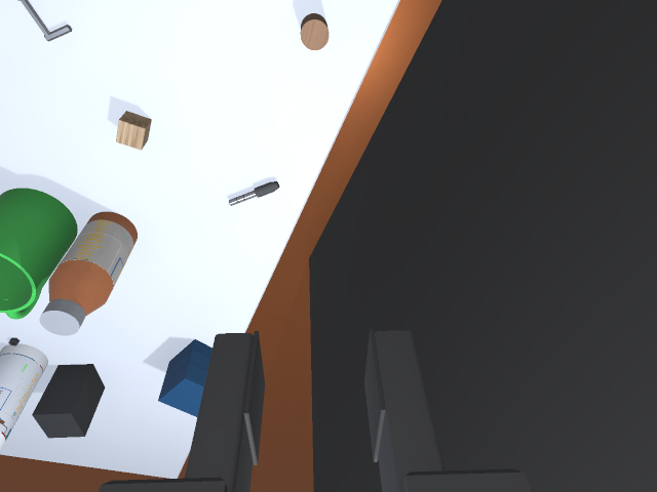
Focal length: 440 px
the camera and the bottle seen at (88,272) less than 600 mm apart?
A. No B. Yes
B.
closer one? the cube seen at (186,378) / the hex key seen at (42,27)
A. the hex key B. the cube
A.
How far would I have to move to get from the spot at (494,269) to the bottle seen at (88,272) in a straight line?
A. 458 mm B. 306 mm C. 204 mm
A.
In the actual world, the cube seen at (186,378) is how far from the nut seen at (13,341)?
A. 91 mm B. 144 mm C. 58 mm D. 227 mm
D.
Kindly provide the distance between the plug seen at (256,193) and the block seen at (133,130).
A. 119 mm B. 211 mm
A.
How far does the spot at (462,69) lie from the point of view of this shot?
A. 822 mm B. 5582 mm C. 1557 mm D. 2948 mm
A.
